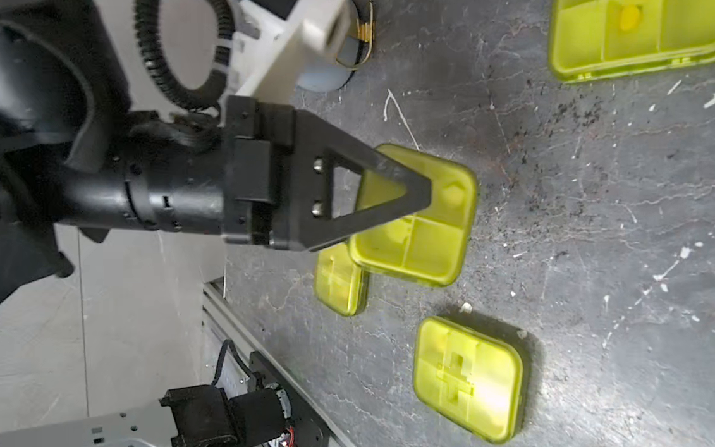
Taking depth into account, the spot at pixel column 583, row 135 and the spot at pixel column 18, row 236 are 30.3 cm apart.
The picture puts the spot at pixel column 693, row 355 at a depth of 19.9 cm.
The distance of the spot at pixel column 420, row 438 from the spot at pixel column 693, row 355 is about 23.8 cm.
Straight-line distance, the spot at pixel column 124, row 321 to the spot at pixel column 466, row 386: 62.4 cm.
The depth of the spot at pixel column 420, row 438 minus the depth of the spot at pixel column 466, row 386 comes out to 6.7 cm.
Measured from the camera, the spot at pixel column 564, row 124 is 26.5 cm away.
In this image, the depth of the spot at pixel column 18, row 236 is roughly 22.6 cm.
The z-distance from the camera to the spot at pixel column 124, row 321 is 73.3 cm.
